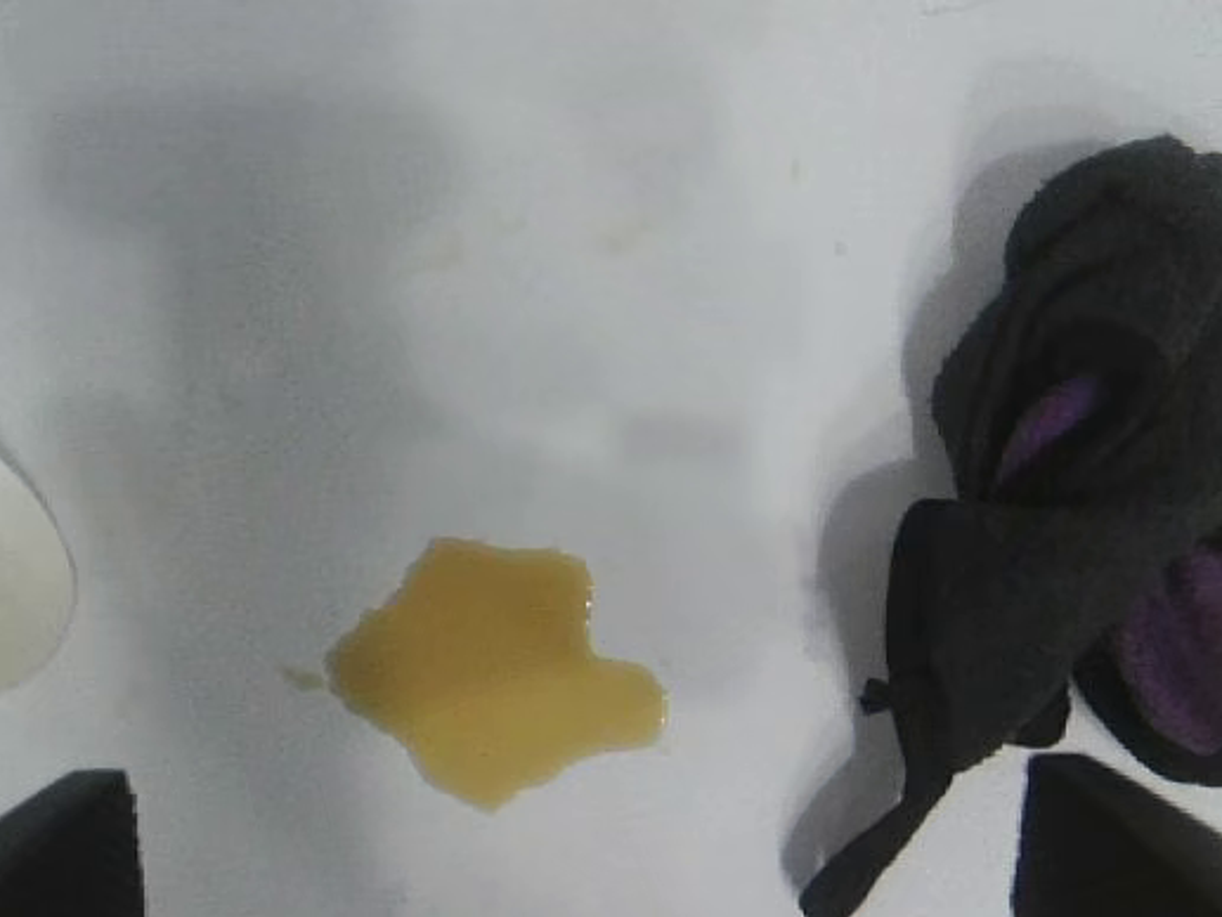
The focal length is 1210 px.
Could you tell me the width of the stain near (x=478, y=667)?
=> 59 millimeters
